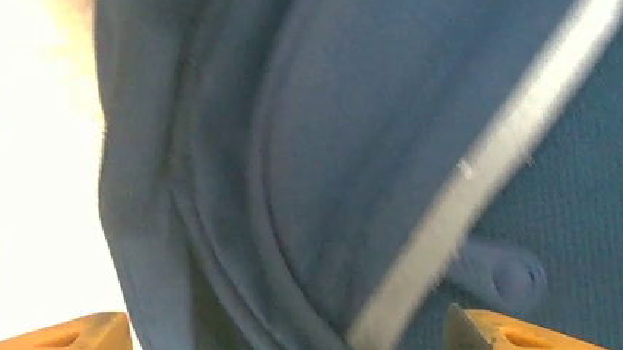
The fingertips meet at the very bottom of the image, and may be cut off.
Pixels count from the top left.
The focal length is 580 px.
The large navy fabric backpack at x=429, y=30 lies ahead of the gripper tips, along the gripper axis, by 2.2in.
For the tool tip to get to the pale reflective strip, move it 2.4in to the right, 1.2in up and 2.0in forward.
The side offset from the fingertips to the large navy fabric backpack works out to 1.2in to the right.
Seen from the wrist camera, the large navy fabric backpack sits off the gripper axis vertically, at 1.4in up.
